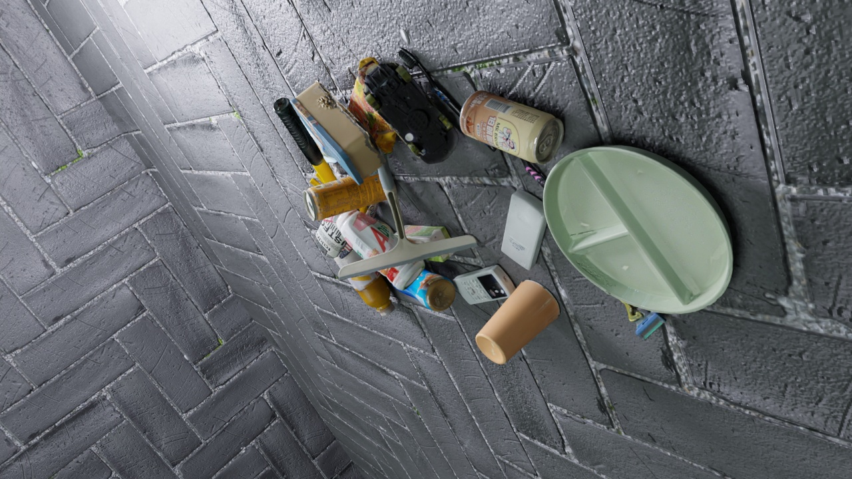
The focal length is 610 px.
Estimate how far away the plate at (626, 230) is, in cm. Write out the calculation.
Endpoints: (548, 227), (729, 227)
Physical span ≈ 20.6 cm
Span in pixels = 729 - 548 = 181 px
Distance = focal length * physical span / span in pixels = 610 * 20.6 / 181 = 69.4 cm
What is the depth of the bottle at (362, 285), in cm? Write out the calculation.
Endpoints: (341, 251), (391, 312)
Physical span ≈ 17.6 cm
Span in pixels = sqrt((391 - 341)^2 + (312 - 251)^2) = 79 px
Distance = focal length * physical span / span in pixels = 610 * 17.6 / 79 = 135.9 cm
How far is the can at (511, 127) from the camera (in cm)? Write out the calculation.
Endpoints: (461, 109), (560, 145)
Physical span ≈ 12.5 cm
Span in pixels = sqrt((560 - 461)^2 + (145 - 109)^2) = 105 px
Distance = focal length * physical span / span in pixels = 610 * 12.5 / 105 = 72.6 cm
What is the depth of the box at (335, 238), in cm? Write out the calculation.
Endpoints: (315, 234), (375, 215)
Physical span ≈ 12.3 cm
Span in pixels = sqrt((375 - 315)^2 + (234 - 215)^2) = 63 px
Distance = focal length * physical span / span in pixels = 610 * 12.3 / 63 = 119.1 cm
